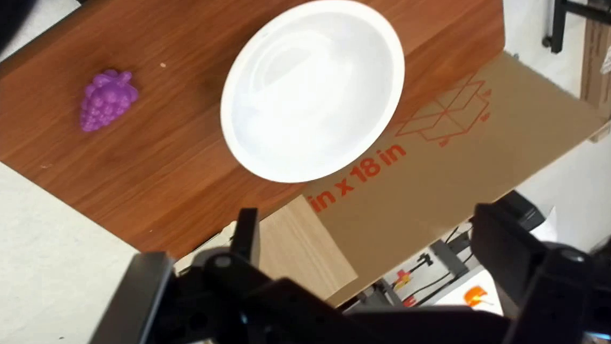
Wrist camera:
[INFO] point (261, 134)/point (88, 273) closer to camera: Point (261, 134)
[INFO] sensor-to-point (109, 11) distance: 35.5 cm
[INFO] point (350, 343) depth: 7.3 cm
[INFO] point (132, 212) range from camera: 49.3 cm
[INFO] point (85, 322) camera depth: 164.9 cm
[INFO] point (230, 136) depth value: 38.4 cm
